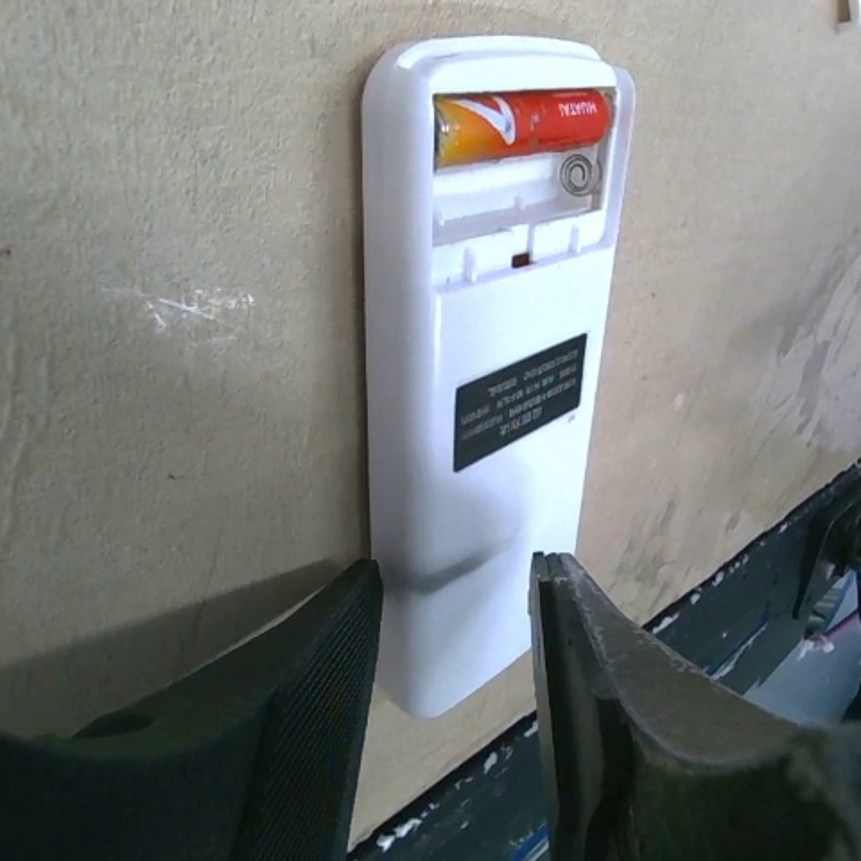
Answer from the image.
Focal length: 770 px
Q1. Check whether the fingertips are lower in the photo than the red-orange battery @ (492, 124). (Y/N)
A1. Y

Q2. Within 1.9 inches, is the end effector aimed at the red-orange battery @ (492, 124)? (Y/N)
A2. N

